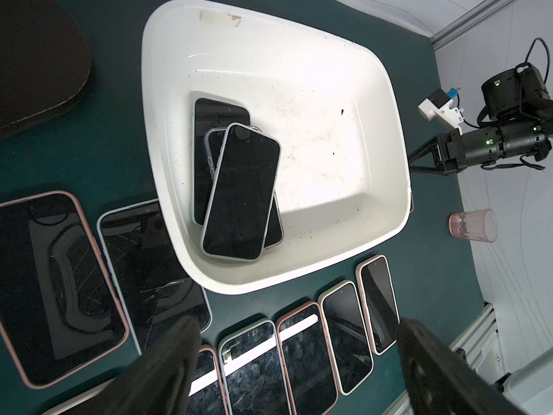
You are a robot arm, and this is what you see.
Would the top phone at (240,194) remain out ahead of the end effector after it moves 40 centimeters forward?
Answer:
No
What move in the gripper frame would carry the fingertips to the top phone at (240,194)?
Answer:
Left by 6.7 centimeters, down by 2.5 centimeters, forward by 17.6 centimeters
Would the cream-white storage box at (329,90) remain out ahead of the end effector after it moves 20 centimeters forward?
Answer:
Yes
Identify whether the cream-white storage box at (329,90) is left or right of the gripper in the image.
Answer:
right
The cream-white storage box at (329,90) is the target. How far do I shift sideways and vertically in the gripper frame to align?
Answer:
Right by 5.3 centimeters, up by 6.7 centimeters
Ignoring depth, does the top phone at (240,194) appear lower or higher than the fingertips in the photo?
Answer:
Higher
